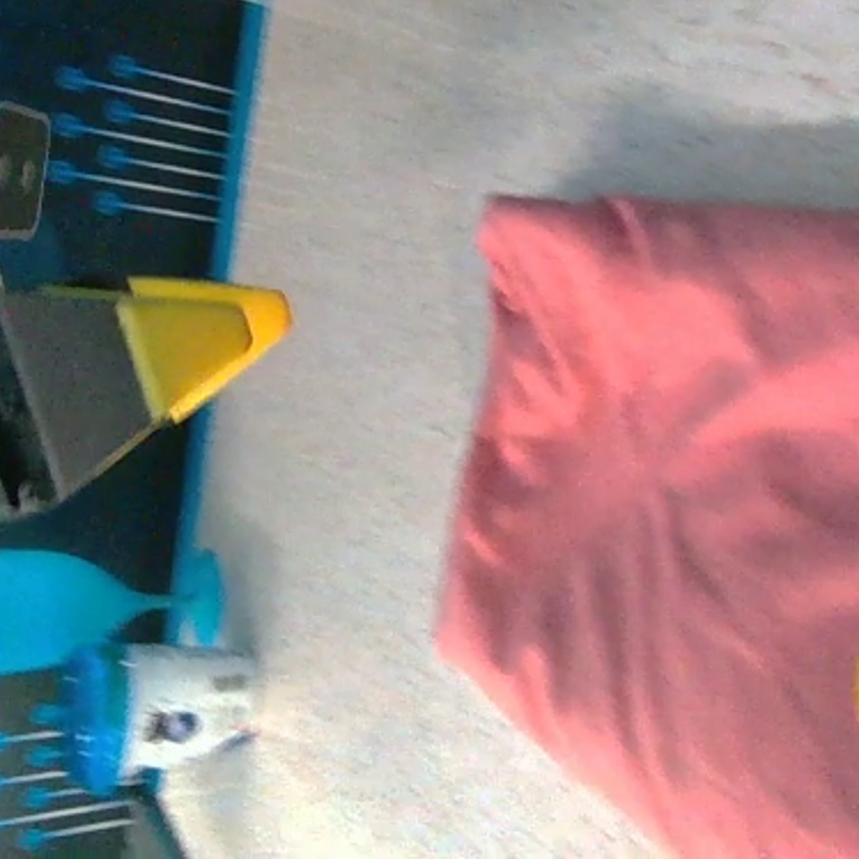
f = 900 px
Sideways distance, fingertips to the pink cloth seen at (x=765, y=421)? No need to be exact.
10 cm to the right.
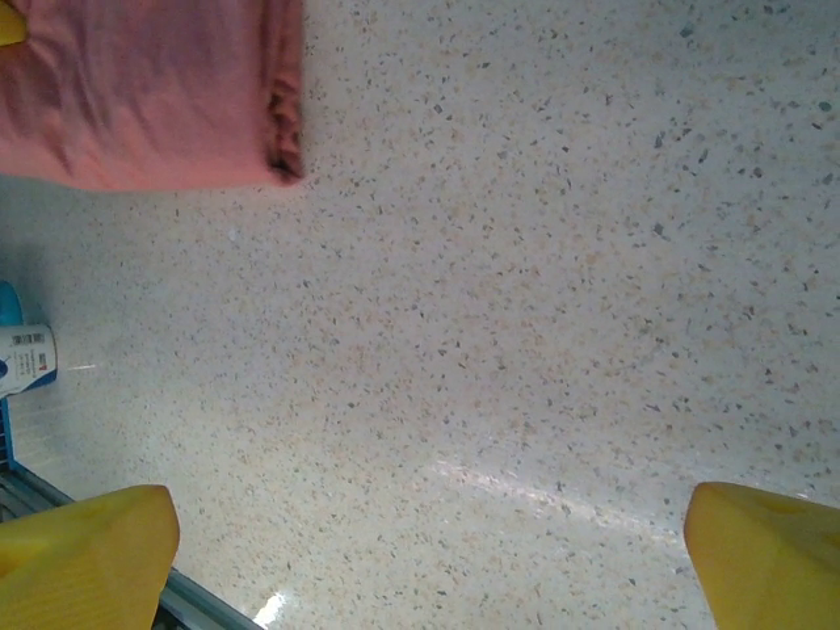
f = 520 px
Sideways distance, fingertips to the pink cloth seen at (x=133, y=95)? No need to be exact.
17 cm to the left.
